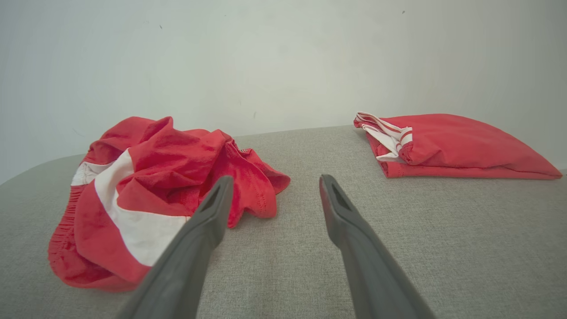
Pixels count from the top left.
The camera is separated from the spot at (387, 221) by 221 mm.
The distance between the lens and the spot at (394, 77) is 560 mm.
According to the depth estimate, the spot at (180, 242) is 72 mm from the camera.
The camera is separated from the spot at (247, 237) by 223 mm.
